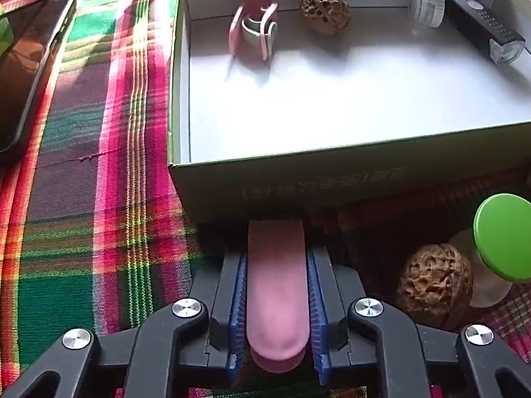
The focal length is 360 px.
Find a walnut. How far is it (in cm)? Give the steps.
Position in the image: (326, 10)
Edge pixels: (303, 18), (347, 4)
Apparent size = √((347 - 303)² + (18 - 4)²) = 46 px
Physical size ≈ 2.5 cm
Depth = focal length · physical size / apparent size = 360 · 2.5 / 46 = 19.6 cm
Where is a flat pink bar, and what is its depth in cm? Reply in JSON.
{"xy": [277, 305], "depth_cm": 9.2}
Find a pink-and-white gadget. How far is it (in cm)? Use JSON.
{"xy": [255, 29], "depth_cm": 19.2}
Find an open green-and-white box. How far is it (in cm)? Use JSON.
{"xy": [393, 152], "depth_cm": 11.5}
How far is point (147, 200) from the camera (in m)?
0.138
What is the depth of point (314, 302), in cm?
8.3
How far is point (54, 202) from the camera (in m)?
0.136
